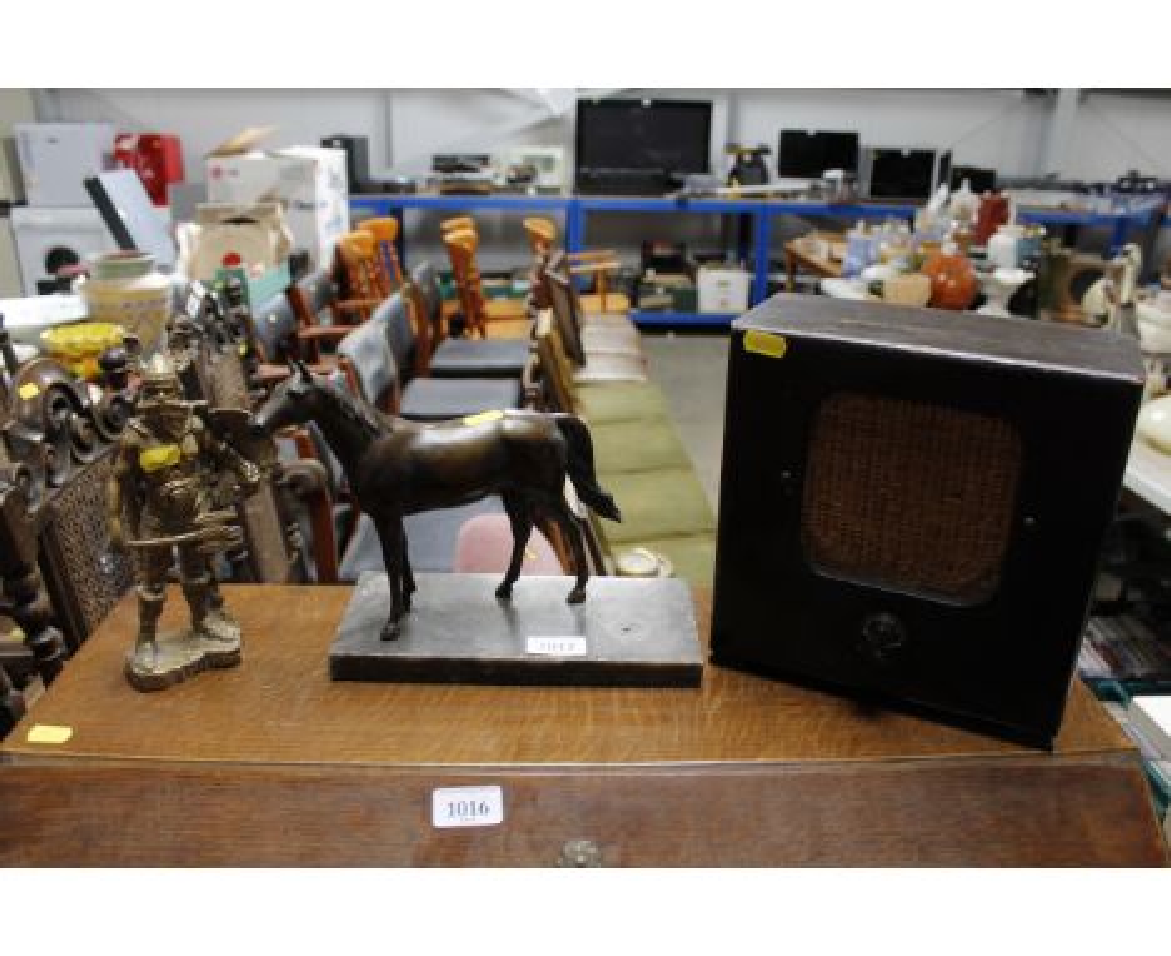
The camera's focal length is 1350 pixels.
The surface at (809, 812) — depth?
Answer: The camera is 37 in from the surface at (809, 812).
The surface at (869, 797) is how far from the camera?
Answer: I'd say 37 in.
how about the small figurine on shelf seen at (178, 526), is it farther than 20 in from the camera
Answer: yes
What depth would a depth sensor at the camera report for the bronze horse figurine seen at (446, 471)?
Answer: 39 in.
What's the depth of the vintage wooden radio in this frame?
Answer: 37 in from the camera.
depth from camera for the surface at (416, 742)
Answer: 38 in.
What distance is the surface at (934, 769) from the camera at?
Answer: 37 in.
